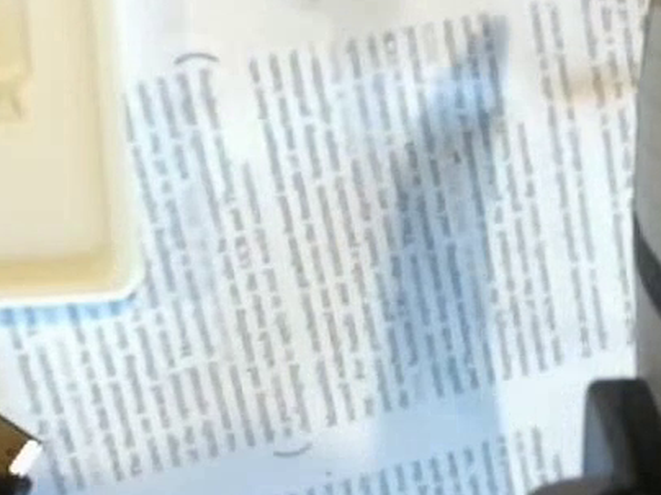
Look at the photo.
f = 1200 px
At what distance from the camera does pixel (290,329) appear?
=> roughly 27.0 cm
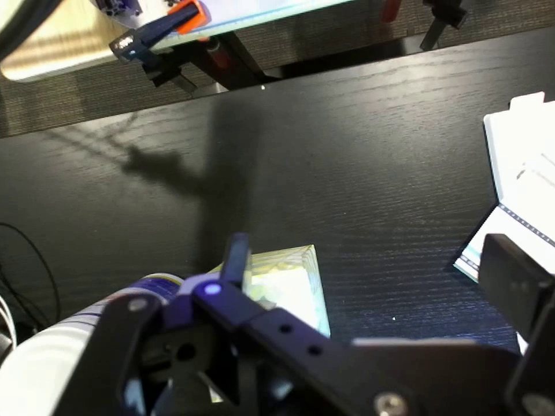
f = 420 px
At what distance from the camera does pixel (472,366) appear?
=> roughly 8.9 cm
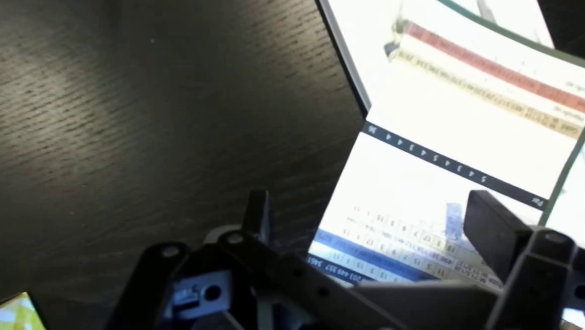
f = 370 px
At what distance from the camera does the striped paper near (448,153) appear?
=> roughly 19.8 cm
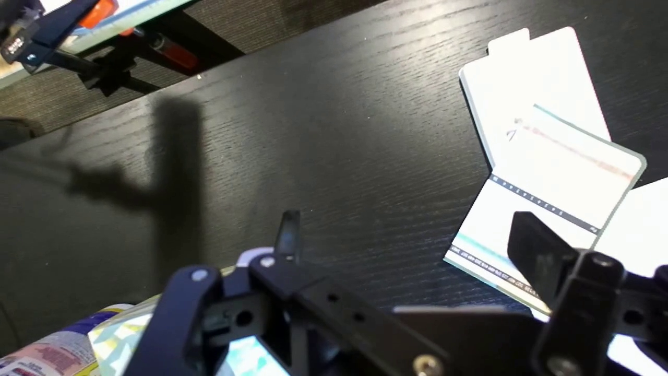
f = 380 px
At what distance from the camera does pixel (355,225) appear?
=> roughly 37.7 cm
